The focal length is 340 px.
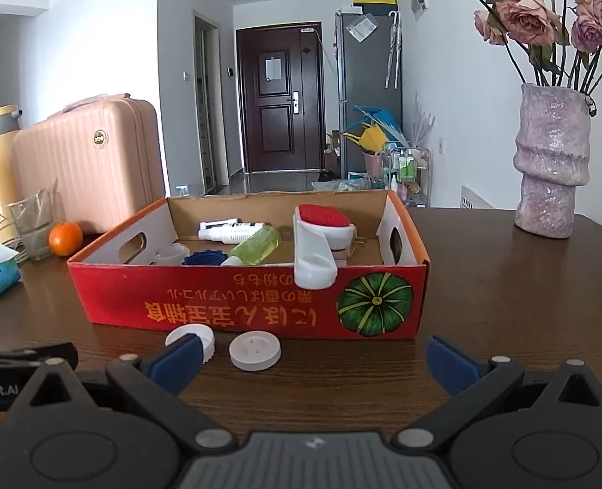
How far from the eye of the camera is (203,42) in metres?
3.413

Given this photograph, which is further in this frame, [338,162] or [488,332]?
[338,162]

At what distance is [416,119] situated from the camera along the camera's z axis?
2285 mm

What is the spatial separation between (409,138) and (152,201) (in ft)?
7.881

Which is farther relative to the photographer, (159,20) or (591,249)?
(159,20)

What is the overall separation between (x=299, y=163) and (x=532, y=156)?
4.490 m

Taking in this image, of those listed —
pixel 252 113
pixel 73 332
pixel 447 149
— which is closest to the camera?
pixel 73 332

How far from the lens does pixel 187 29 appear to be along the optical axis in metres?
2.799

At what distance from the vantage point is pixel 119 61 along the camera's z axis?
2.342 metres

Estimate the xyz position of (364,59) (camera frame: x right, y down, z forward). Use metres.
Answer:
(0.532, -1.615, 2.650)

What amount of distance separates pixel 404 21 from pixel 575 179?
263.3 centimetres

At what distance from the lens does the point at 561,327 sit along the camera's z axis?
0.835 ft

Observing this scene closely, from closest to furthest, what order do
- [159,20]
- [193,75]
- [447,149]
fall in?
1. [447,149]
2. [159,20]
3. [193,75]

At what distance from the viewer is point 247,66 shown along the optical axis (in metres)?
4.296

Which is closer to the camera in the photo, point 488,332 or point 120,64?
point 488,332

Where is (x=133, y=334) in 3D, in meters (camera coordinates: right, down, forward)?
(-0.161, 0.084, 0.294)

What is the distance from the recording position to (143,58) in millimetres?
2335

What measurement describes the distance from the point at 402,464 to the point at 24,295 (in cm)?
52.6

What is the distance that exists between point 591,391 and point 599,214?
28.62 inches

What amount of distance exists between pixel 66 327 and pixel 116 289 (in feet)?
0.334

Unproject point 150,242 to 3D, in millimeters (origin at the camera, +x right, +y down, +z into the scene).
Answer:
(-204, -4, 436)

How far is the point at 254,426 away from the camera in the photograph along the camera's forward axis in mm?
199

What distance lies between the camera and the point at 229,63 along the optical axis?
4.099 metres
